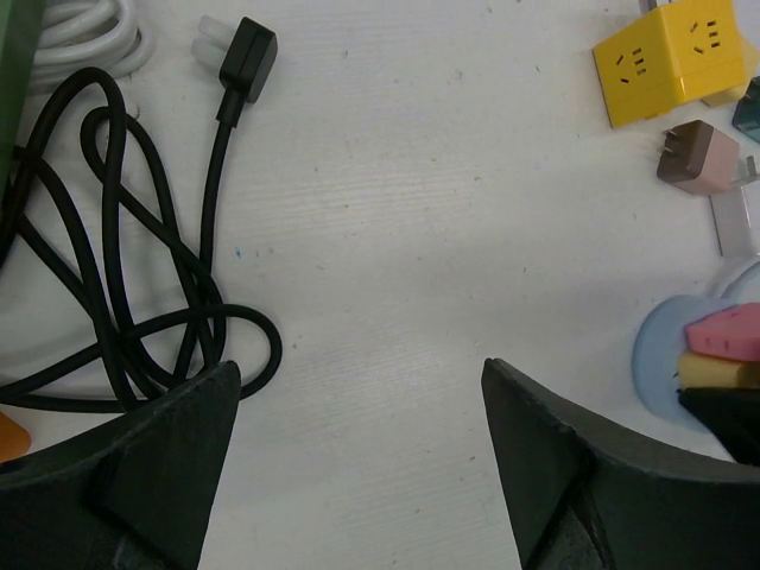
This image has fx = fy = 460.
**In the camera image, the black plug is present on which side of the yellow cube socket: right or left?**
left

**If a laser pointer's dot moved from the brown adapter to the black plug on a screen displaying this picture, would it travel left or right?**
left

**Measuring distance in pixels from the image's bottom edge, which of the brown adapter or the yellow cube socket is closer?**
the brown adapter

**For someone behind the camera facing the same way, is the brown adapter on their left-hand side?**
no

